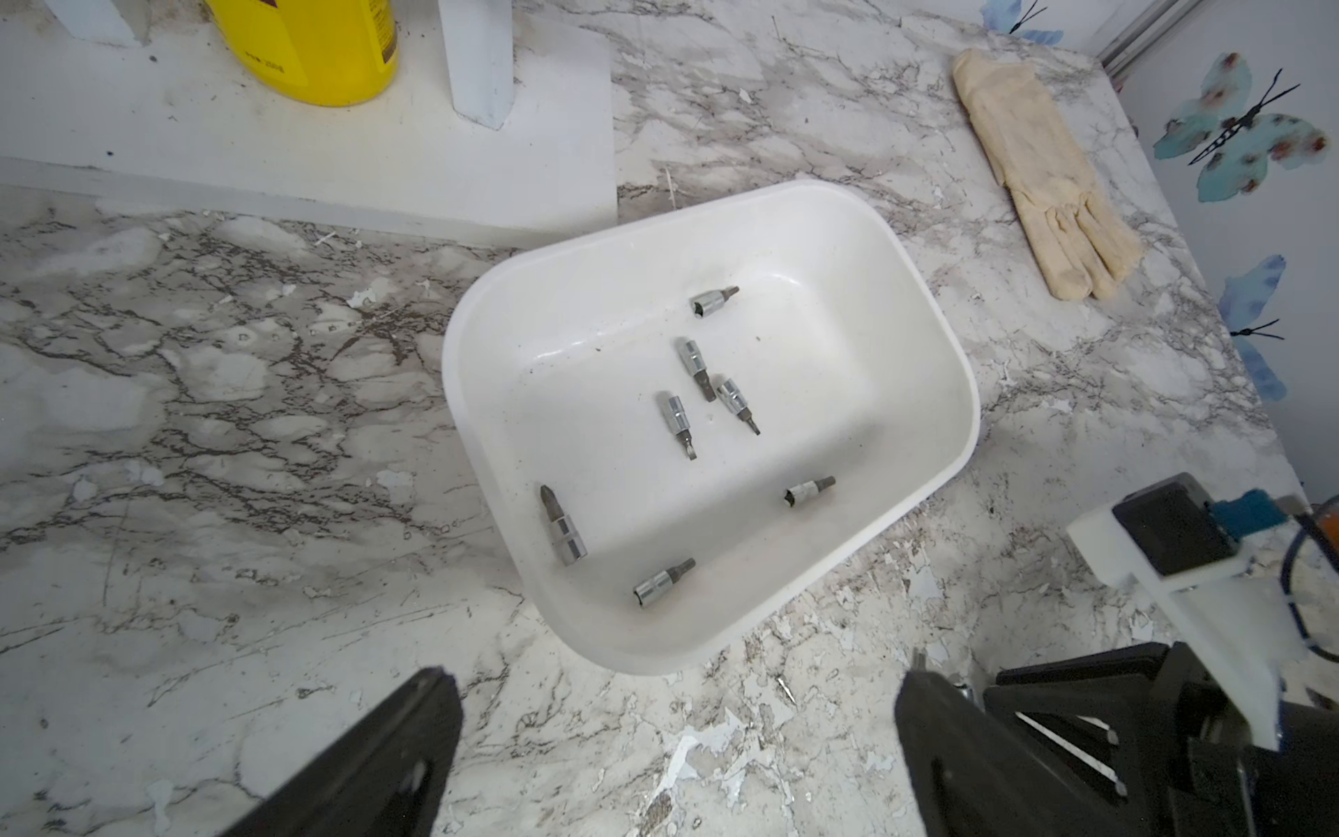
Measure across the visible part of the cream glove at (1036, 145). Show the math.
Real size ≈ 23.9 cm
Edges: (996, 62), (1109, 297)
Size in the image = sqrt((1109 - 996)^2 + (297 - 62)^2) = 261 px
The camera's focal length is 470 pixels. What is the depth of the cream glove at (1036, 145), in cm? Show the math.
Depth = focal length * real size / size in the image = 470 * 23.9 / 261 = 43.0 cm
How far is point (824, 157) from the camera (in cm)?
36.4
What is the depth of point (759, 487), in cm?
26.8
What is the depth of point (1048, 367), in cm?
37.5
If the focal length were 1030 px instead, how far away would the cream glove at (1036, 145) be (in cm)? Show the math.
Depth = focal length * real size / size in the image = 1030 * 23.9 / 261 = 94.3 cm
